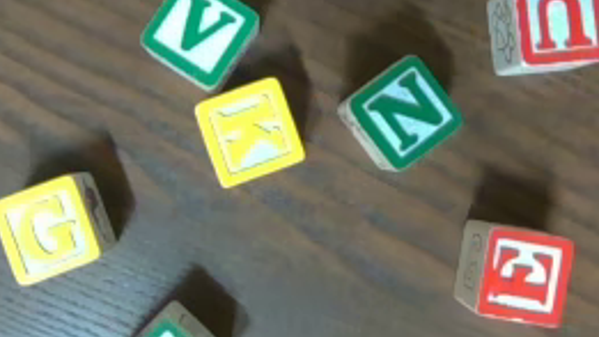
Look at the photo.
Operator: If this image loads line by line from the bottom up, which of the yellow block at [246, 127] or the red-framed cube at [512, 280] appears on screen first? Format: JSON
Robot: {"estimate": "the red-framed cube"}
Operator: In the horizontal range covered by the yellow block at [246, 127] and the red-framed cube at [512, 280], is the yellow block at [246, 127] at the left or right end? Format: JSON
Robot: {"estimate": "left"}
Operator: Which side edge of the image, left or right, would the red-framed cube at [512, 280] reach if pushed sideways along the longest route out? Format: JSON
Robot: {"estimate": "left"}
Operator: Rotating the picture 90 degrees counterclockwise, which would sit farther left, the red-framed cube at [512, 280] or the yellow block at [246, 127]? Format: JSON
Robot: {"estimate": "the yellow block"}
